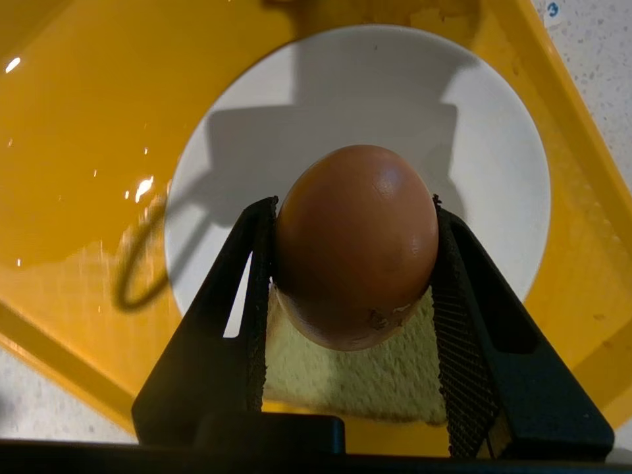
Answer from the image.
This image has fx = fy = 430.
Prompt: Given pixel (573, 273) and pixel (117, 323), return the one closer to the camera. Answer in a sentence.
Response: Pretty sure it's pixel (117, 323).

Prompt: Order pixel (546, 316) and pixel (20, 303) by distance to the camera: which is closest? Tell me briefly.
Response: Closer: pixel (20, 303)

Prompt: Quick one: depth of pixel (439, 426)? Answer in a sentence.
Response: Pixel (439, 426) sits about 23.7 centimeters away.

Prompt: Please tell me the depth of pixel (335, 49) as seen from the camera. Answer in a sentence.
Response: Its depth is about 17.9 centimeters.

Prompt: how far away is pixel (546, 316) from pixel (117, 323)
Answer in a sentence.
Response: The distance is about 26.0 centimeters.

Prompt: Is distance camera to pixel (399, 347) smaller than 40 centimeters?
Response: yes

